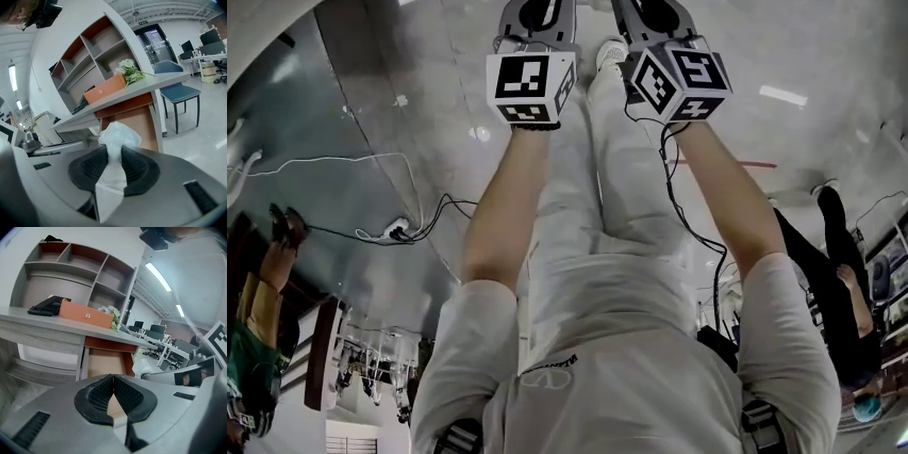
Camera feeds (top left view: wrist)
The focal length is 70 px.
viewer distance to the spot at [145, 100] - 17 cm
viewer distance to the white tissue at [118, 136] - 11 cm
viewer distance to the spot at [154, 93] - 15 cm
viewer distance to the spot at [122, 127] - 11 cm
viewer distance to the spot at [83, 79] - 63 cm
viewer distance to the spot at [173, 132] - 68 cm
